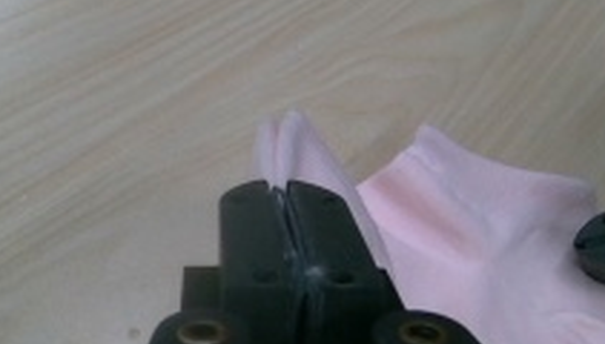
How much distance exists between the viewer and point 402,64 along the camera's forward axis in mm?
257

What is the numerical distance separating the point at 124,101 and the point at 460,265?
123mm

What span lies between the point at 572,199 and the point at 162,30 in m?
0.156

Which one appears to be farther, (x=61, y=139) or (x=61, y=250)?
(x=61, y=139)

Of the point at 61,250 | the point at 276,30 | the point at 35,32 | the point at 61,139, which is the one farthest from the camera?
the point at 276,30

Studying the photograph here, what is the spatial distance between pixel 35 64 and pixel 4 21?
0.94 inches

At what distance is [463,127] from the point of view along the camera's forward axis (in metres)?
0.245

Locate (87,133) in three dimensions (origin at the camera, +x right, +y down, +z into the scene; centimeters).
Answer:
(-7.2, -1.3, 20.1)

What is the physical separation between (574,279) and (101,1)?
0.194 metres

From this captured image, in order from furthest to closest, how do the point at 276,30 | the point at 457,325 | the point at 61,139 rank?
1. the point at 276,30
2. the point at 61,139
3. the point at 457,325

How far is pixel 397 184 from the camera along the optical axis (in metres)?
0.203

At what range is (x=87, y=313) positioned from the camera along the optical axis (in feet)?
0.552

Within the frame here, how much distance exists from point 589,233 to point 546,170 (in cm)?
4.4

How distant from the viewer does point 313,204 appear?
9.8 cm

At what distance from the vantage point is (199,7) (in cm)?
24.7

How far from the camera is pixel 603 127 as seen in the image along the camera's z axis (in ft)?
0.867

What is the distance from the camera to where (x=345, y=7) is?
0.878ft

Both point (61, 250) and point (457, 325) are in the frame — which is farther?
point (61, 250)

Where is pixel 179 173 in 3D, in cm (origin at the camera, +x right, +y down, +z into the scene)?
(-4.1, 0.0, 20.2)

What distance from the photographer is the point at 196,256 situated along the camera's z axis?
187mm

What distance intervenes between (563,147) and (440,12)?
7.7 centimetres

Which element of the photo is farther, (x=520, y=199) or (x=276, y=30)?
(x=276, y=30)

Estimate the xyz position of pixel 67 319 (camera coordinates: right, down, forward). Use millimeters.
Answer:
(-66, 41, 166)
